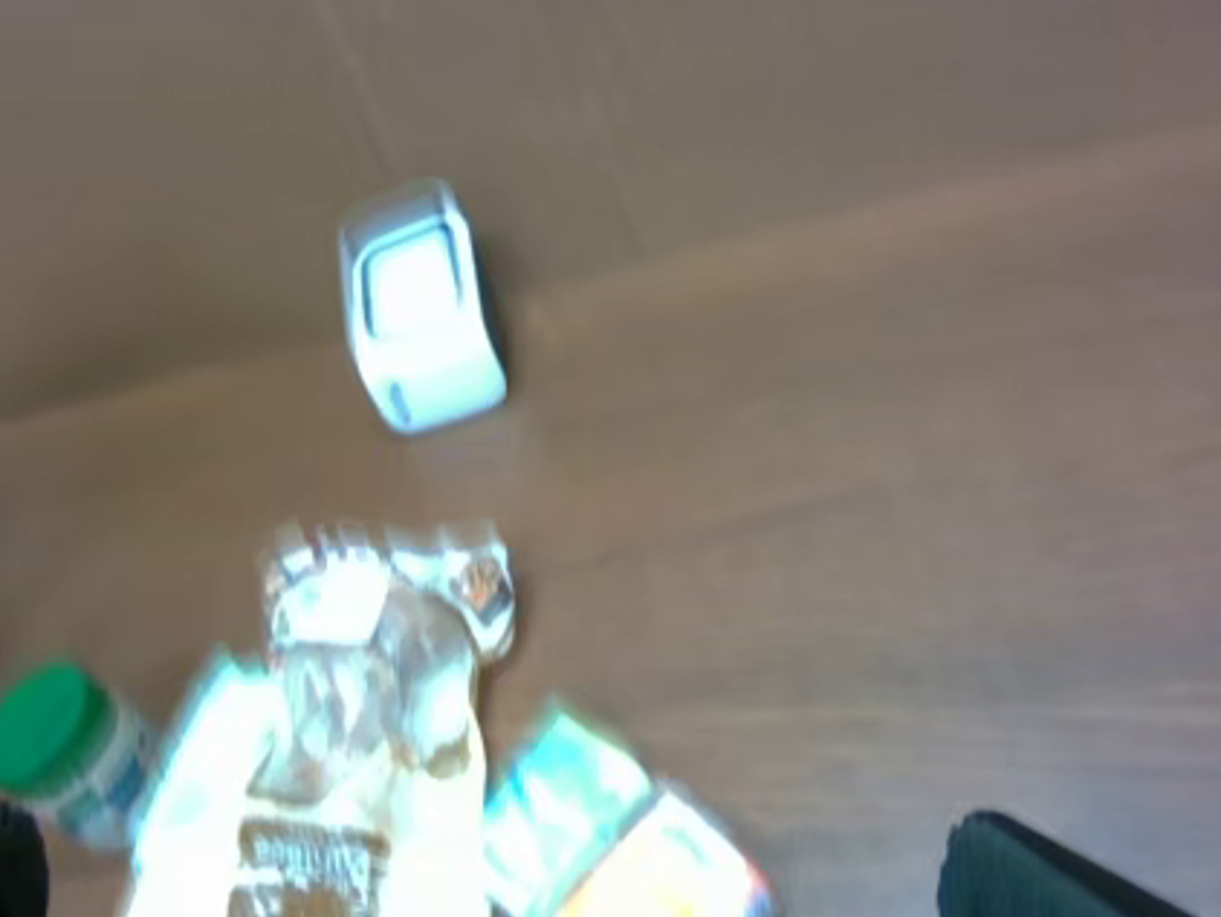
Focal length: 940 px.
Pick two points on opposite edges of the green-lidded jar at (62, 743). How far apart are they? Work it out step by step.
Real span ≈ 8.9 cm
Endpoints: (0, 700), (142, 799)
Span in the image = √((142 − 0)² + (799 − 700)²) = 173 px
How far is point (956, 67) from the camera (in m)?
0.539
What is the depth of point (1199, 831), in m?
0.308
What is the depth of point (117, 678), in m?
0.594
